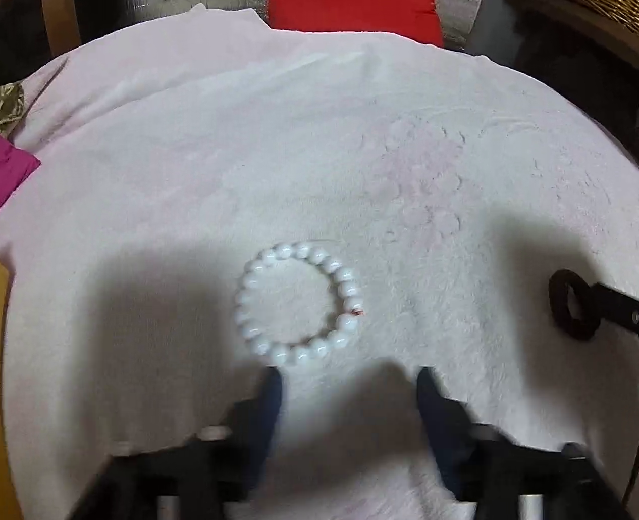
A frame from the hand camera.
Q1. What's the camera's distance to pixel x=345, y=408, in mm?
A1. 115 millimetres

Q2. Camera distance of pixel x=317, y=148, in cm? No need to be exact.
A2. 21 centimetres

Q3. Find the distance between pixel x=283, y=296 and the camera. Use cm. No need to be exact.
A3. 14 centimetres

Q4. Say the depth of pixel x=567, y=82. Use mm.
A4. 632 millimetres

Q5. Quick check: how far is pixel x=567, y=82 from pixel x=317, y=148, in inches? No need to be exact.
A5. 40 inches

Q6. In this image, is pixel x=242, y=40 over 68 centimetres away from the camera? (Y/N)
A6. N

